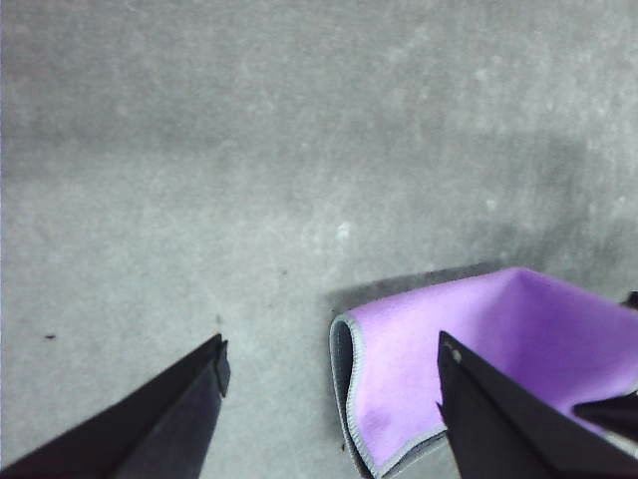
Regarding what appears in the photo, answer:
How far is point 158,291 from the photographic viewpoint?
0.721ft

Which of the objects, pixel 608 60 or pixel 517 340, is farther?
pixel 608 60

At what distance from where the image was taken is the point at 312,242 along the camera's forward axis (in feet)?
0.852

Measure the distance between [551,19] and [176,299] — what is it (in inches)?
12.96

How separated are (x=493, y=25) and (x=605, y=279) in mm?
261

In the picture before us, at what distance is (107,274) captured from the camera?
207 millimetres

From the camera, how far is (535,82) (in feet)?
1.111

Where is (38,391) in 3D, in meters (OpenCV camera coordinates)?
(-0.129, 0.067, 0.199)

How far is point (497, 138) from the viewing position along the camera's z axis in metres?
0.326

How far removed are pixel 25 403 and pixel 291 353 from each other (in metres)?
0.128

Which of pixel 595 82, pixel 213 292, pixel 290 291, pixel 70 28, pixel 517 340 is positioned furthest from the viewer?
pixel 595 82

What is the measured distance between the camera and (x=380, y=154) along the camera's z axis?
0.276m

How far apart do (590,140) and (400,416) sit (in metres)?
0.278

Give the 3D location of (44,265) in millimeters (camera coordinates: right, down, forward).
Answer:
(-122, 12, 194)

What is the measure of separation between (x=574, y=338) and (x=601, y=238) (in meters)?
0.178

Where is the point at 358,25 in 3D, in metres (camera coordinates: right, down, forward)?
(0.015, -0.120, 0.257)

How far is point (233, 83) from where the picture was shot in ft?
0.738

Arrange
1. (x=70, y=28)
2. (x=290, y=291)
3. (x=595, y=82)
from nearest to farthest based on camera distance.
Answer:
1. (x=70, y=28)
2. (x=290, y=291)
3. (x=595, y=82)

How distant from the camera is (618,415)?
0.231 m

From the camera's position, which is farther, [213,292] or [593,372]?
[593,372]

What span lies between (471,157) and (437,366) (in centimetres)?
14.5

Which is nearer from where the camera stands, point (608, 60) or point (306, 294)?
point (306, 294)

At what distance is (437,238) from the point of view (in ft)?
1.013
